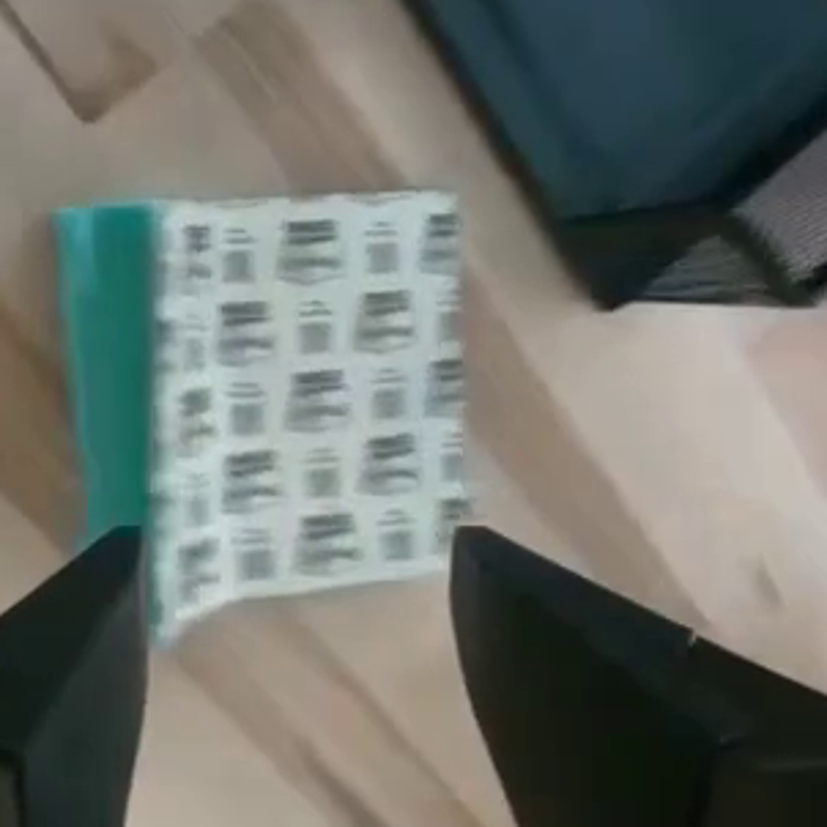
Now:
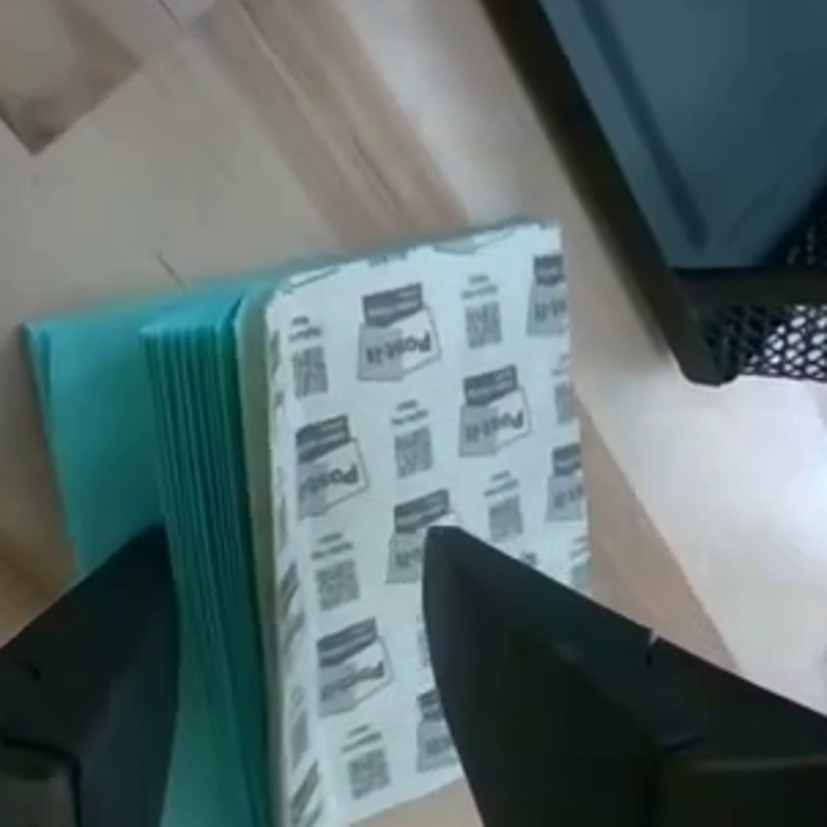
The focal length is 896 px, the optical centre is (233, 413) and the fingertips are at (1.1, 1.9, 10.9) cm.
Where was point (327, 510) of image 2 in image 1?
[244, 364]
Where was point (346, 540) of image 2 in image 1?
[259, 390]
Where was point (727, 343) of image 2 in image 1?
[629, 277]
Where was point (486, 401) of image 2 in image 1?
[381, 313]
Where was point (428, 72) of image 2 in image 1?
[370, 75]
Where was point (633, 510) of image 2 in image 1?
[555, 418]
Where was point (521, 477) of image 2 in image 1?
[406, 375]
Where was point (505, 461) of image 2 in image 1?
[392, 360]
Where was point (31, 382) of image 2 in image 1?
[55, 242]
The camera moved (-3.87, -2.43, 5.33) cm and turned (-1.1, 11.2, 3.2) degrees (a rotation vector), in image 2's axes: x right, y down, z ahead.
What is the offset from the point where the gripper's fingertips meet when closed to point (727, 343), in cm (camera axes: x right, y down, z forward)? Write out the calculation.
In image 1: (629, 277)
Lens distortion: small
With the camera's turn undone = (629, 277) rotated by (1.1, -11.2, -3.2) degrees = (427, 252)
Parallax in x = 427 − 727 = -300 px
Pixels from centre = 427 − 233 = 194 px
Depth = (focal length × move right − pixels from centre × move ahead) / parallax = (896 × (-3.87) − 194 × 5.33) / (-300) = (-3467.52 − 1034.02) / (-300) = -4501.54 / (-300) = 15.0 cm
Right of the camera = (x − centre x) × depth / focal length = (727 − 233) × 15.0 / 896 = 8.3 cm
Down from the camera = (y − centre y) × depth / focal length = (343 − 413) × 15.0 / 896 = -1.2 cm
Offset = (right, down, depth) − fingertips = (8.3, -1.2, 15.0) − (1.1, 1.9, 10.9) = (7.2, -3.1, 4.1) cm
Between the fingers? no
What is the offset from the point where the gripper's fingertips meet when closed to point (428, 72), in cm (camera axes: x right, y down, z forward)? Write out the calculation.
In image 1: (370, 75)
Lens distortion: small
With the camera's turn undone = (370, 75) rotated by (1.1, -11.2, -3.2) degrees = (175, 56)
Parallax in x = 175 − 428 = -253 px
Pixels from centre = 175 − 233 = -58 px
Depth = (focal length × move right − pixels from centre × move ahead) / parallax = (896 × (-3.87) − (-58) × 5.33) / (-253) = (-3467.52 − (-309.14)) / (-253) = -3158.38 / (-253) = 12.5 cm
Right of the camera = (x − centre x) × depth / focal length = (428 − 233) × 12.5 / 896 = 2.7 cm
Down from the camera = (y − centre y) × depth / focal length = (72 − 413) × 12.5 / 896 = -4.8 cm
Offset = (right, down, depth) − fingertips = (2.7, -4.8, 12.5) − (1.1, 1.9, 10.9) = (1.6, -6.7, 1.6) cm
Between the fingers? no
